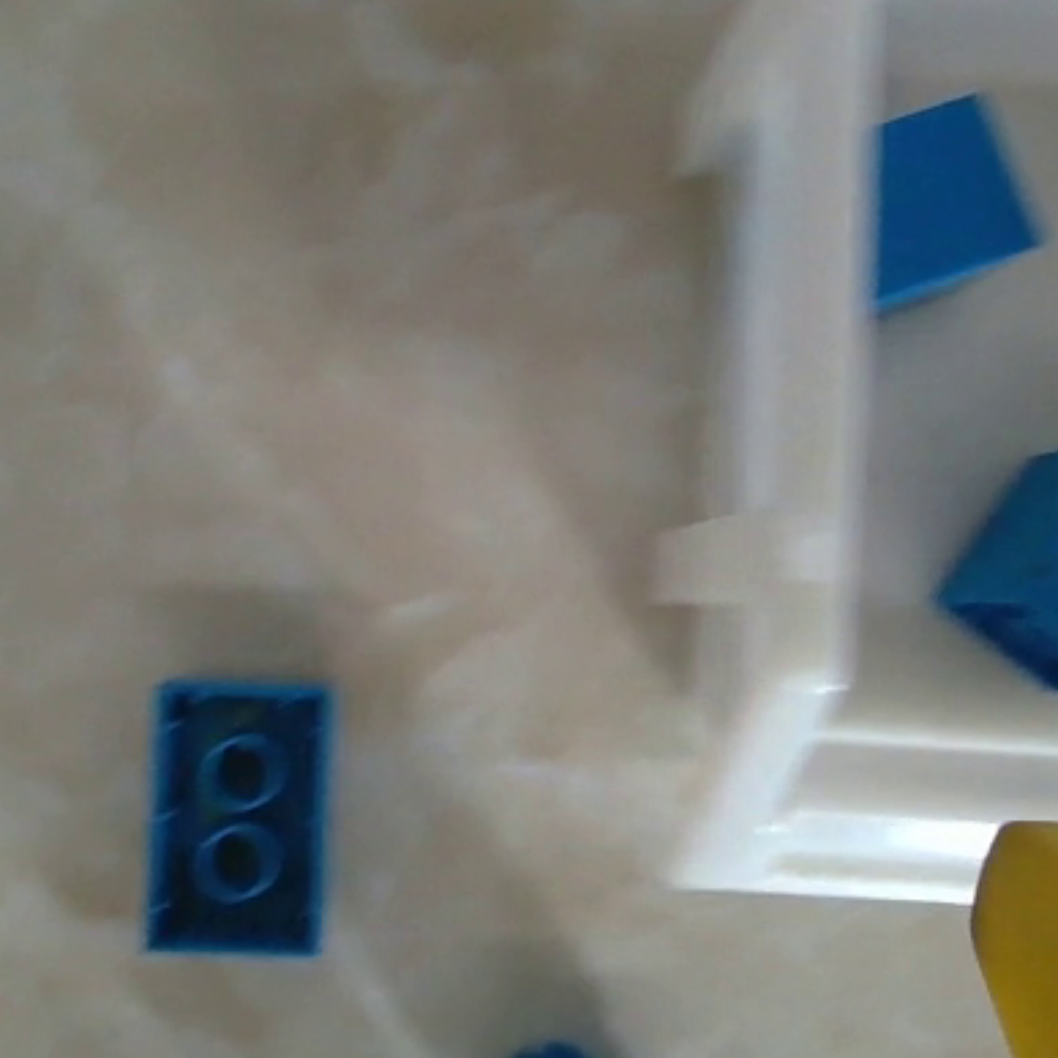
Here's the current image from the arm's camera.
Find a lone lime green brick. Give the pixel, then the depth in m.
This photo doesn't show any lone lime green brick.
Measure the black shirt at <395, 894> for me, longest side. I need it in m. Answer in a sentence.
I'd need a view that shows the black shirt, and this one doesn't.
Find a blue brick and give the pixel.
<235, 816>
